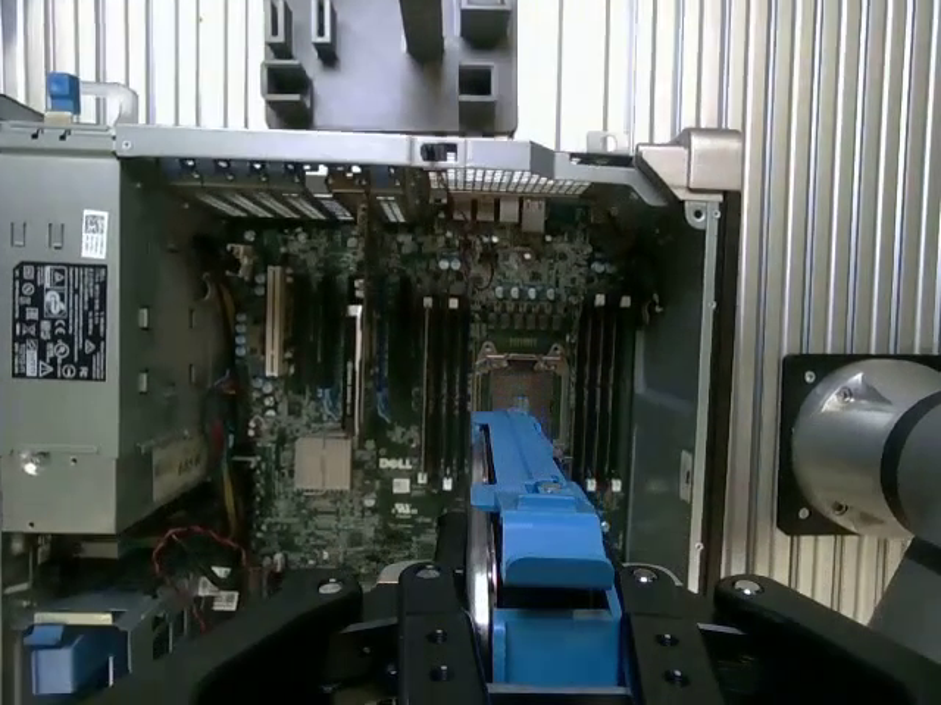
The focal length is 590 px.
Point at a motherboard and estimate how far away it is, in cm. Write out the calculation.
Location: (380, 331)
Opposite edges: (245, 401), (628, 376)
Apparent size = √((628 - 245)² + (401 - 376)²) = 384 px
True size ≈ 31.2 cm
Depth = focal length × true size / apparent size = 590 × 31.2 / 384 = 47.9 cm
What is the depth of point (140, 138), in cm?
30.7
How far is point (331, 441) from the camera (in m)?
0.471
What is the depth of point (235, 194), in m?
0.374
